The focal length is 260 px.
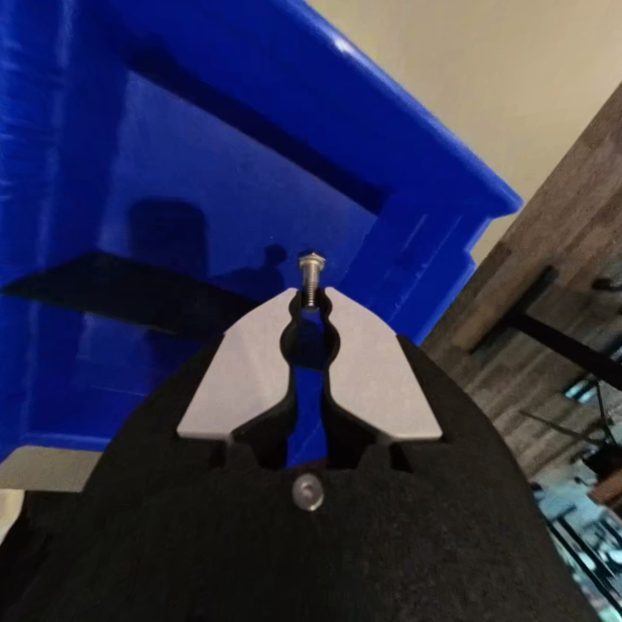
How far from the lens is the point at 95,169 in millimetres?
157

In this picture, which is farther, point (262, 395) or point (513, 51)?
point (513, 51)

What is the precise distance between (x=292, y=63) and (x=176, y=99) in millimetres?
98

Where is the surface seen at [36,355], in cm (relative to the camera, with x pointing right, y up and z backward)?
(-17.8, -2.9, -16.9)

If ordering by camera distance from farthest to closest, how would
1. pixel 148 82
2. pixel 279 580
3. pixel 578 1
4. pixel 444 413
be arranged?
pixel 578 1, pixel 148 82, pixel 444 413, pixel 279 580

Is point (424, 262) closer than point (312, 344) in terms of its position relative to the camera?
Yes

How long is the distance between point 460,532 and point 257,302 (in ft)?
0.685

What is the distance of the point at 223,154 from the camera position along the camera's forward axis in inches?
7.00

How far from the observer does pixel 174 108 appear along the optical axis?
16.2 cm

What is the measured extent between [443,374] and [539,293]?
5.256ft

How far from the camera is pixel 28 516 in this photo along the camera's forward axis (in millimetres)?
377

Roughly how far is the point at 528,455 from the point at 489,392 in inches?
46.87

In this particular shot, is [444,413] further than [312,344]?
No

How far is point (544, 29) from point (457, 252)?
0.621 ft

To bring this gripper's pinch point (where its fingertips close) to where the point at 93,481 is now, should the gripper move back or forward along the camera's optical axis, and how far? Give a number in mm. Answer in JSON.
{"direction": "back", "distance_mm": 89}

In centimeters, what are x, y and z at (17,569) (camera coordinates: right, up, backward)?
(-46.8, -41.2, -41.5)

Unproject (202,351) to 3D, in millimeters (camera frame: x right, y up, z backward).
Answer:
(-36, -14, -87)

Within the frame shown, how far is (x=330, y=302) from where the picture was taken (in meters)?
0.113

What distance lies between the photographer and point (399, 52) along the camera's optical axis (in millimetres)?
175

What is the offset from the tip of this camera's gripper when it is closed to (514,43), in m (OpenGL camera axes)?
(0.145, 0.180, -0.042)

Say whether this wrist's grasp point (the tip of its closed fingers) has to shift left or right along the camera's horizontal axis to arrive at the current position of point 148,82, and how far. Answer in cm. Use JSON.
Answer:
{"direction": "left", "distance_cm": 9.5}

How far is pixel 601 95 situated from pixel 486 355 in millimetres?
1537

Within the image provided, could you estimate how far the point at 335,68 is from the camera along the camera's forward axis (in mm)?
96

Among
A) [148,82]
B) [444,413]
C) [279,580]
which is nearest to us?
[279,580]

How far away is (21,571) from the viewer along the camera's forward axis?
0.419m

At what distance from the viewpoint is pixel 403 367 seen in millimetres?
81

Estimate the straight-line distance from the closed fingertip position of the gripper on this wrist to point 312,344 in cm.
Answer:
8.0
